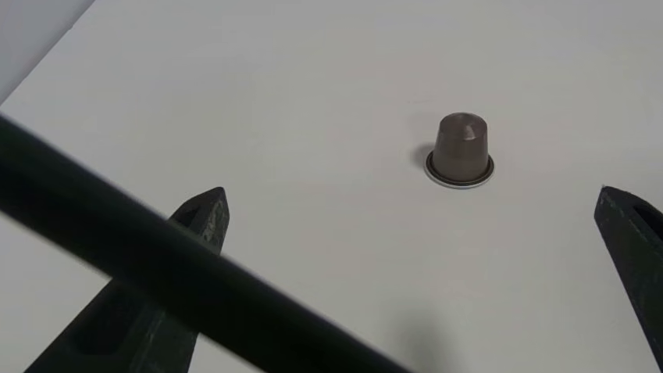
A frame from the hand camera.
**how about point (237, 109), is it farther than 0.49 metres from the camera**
No

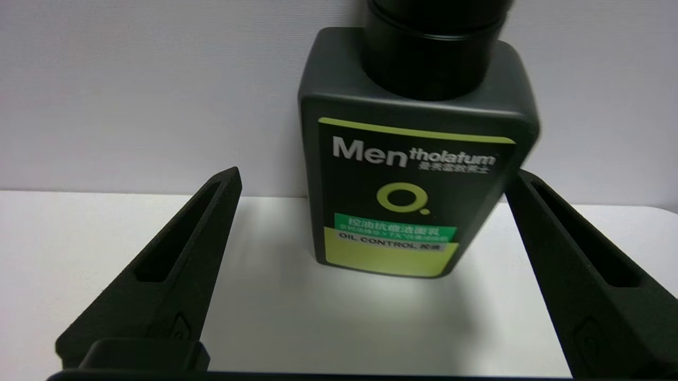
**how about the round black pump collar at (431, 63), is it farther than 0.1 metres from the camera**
No

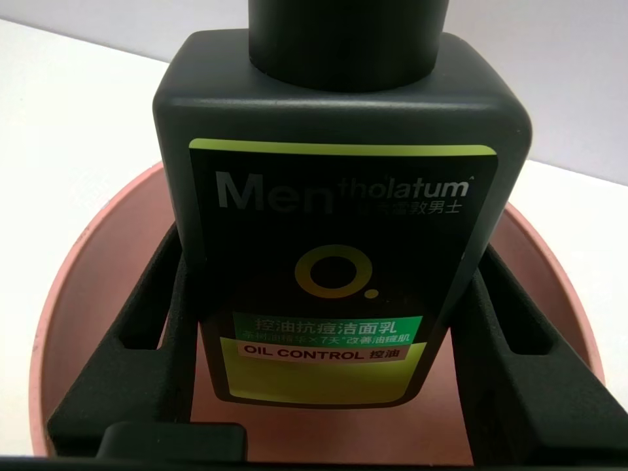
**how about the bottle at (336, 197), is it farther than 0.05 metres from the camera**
Yes

